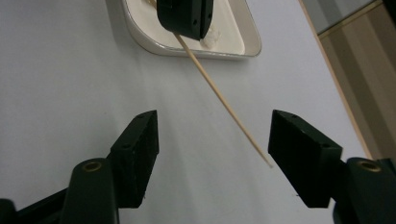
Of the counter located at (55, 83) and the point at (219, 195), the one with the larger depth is the point at (219, 195).
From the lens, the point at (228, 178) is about 16.1cm away.
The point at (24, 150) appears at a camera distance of 9.6cm.
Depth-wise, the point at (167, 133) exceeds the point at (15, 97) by 4.3cm.
